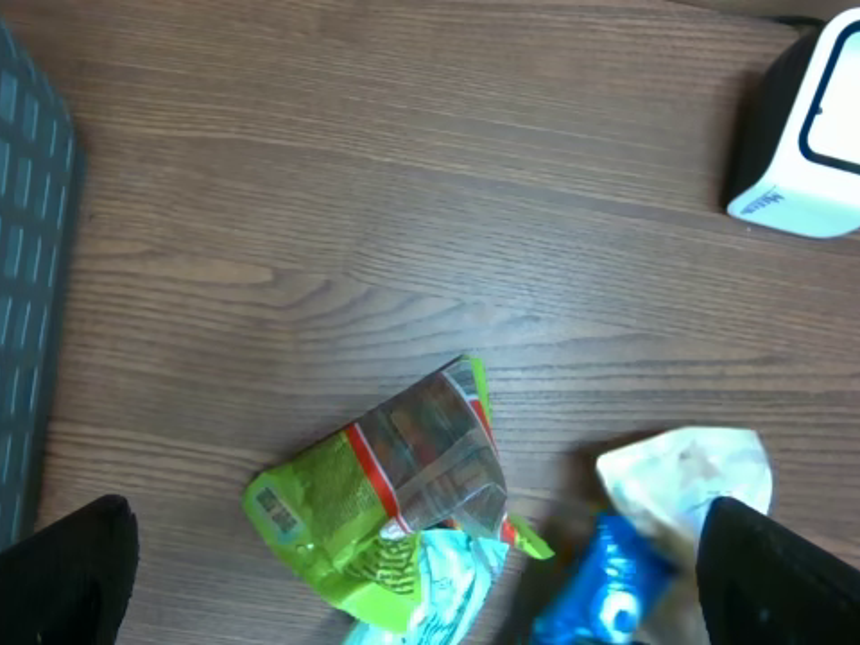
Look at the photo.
After a 3.7 inches push forward along its pointing axis, is the end effector still shy of the blue packet located at (624, 576)? (yes/no) Yes.
Horizontal and vertical move so the jaws point at the blue packet located at (624, 576)? Right by 4.9 inches, down by 8.0 inches.
